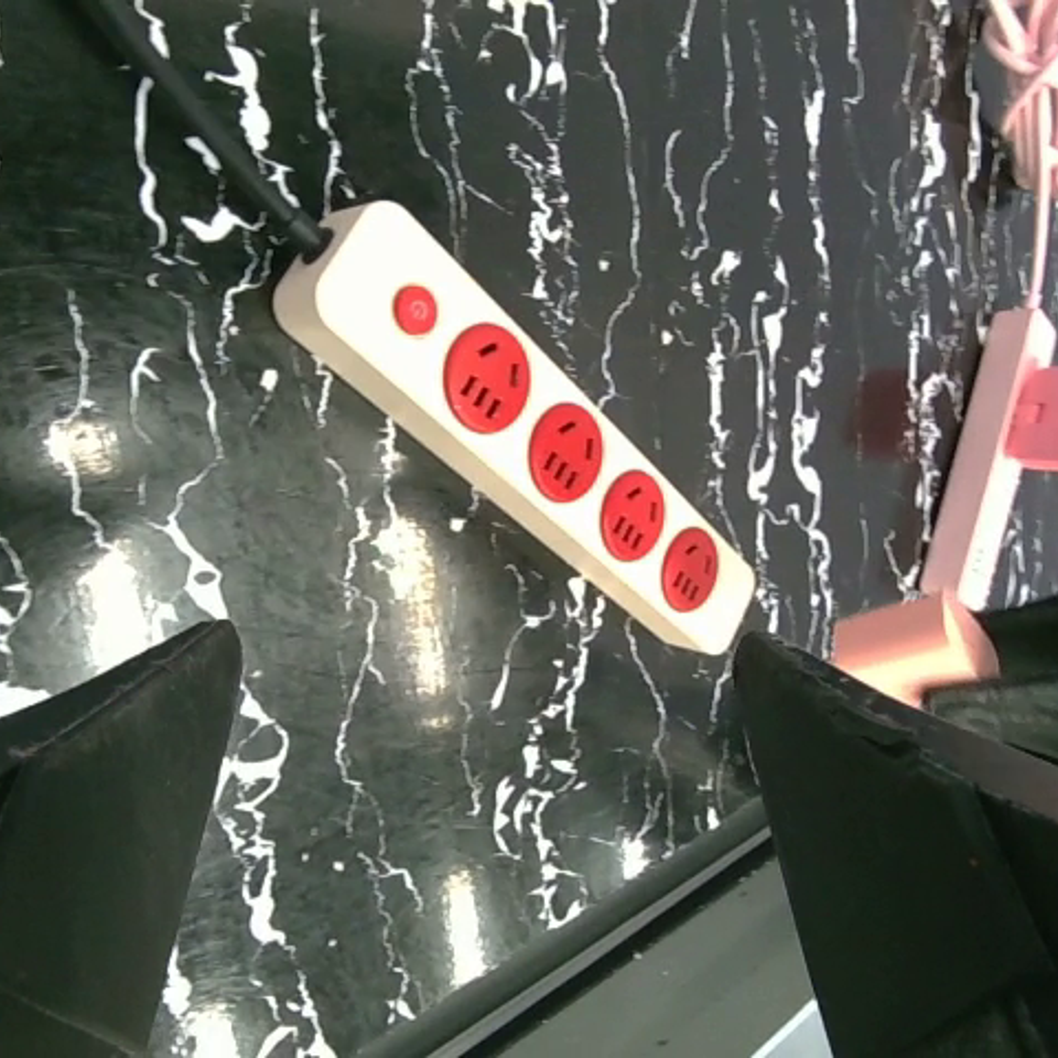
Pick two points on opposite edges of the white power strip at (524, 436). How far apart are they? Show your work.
Real span ≈ 5.2 cm
Edge pixels: (480, 491), (569, 382)
Apparent span = √((569 - 480)² + (491 - 382)²) = 141 px
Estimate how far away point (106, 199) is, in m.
0.24
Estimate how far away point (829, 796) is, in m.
0.11
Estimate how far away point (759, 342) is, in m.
0.43
